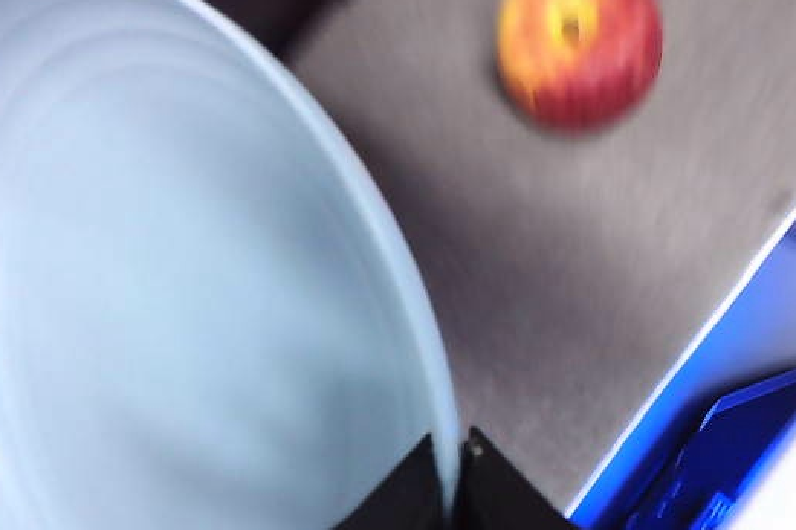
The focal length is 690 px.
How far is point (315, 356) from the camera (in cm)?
16.2
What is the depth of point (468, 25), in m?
0.372
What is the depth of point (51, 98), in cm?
17.3
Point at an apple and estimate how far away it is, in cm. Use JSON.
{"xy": [581, 12], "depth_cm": 29.4}
